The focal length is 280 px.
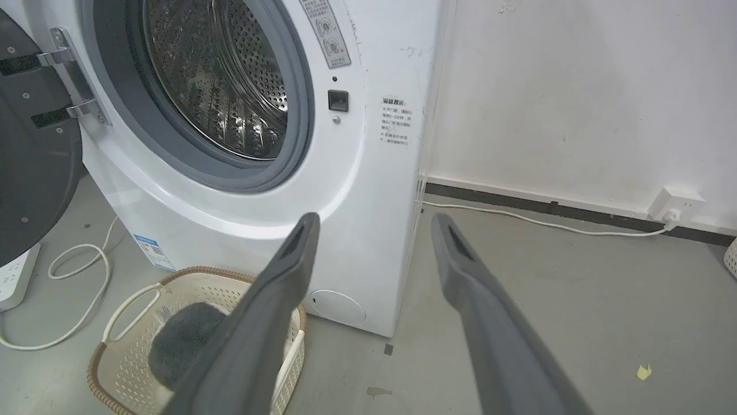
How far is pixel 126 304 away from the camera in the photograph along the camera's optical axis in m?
0.454

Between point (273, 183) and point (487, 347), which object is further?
point (273, 183)

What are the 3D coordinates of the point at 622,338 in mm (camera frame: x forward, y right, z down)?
(583, 555, 291)

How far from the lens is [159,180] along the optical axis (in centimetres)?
49.8

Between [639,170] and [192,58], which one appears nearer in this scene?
[192,58]

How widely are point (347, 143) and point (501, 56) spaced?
0.573 metres

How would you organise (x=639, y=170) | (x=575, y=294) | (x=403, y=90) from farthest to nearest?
(x=639, y=170)
(x=575, y=294)
(x=403, y=90)

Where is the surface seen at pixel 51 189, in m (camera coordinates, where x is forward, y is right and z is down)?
(0.417, -0.492, -0.022)

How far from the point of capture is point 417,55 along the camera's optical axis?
0.797 feet

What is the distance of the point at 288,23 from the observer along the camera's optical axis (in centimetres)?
28.0

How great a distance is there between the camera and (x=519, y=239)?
0.809 meters

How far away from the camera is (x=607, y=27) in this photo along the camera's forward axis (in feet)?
1.926

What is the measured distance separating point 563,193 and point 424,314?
0.574 metres

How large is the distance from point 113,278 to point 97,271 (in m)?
0.062

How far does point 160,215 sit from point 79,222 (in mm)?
617

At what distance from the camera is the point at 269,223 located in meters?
0.473

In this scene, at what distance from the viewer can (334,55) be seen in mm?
281

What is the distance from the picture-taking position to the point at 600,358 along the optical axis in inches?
21.80

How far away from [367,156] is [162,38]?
424mm

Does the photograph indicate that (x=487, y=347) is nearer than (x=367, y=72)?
Yes

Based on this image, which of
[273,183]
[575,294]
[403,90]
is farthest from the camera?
[575,294]

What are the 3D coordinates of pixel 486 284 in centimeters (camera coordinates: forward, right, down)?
(7.8, 3.4, 2.2)

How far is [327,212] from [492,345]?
1.131 ft
